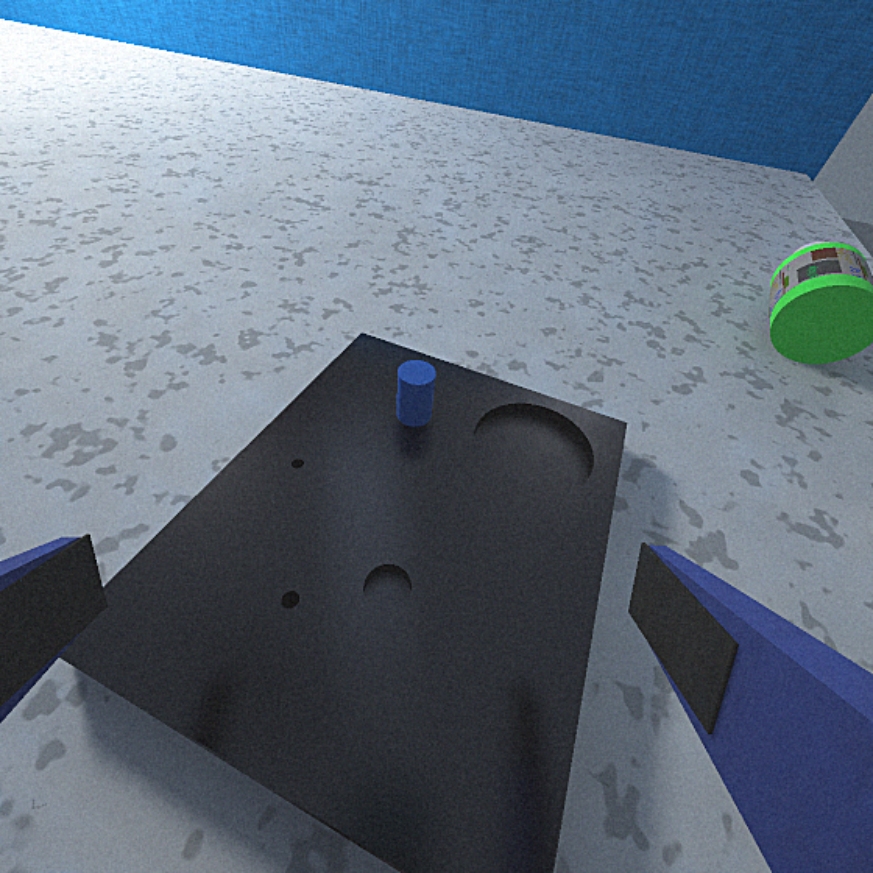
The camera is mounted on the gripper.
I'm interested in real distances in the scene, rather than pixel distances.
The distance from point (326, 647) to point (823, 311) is 29.8 centimeters.
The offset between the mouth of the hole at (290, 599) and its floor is 0.7 centimeters.
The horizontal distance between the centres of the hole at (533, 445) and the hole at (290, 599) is 10.4 centimeters.
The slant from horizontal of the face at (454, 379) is 0°.
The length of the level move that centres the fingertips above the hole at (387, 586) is 1.6 centimeters.
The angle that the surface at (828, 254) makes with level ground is 23°.
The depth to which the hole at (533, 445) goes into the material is 0.6 centimeters.
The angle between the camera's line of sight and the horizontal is 48°.
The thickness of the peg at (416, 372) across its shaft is 1.5 centimeters.
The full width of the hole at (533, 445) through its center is 4.9 centimeters.
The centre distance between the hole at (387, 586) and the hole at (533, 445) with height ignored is 8.1 centimeters.
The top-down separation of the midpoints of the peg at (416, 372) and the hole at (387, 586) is 7.4 centimeters.
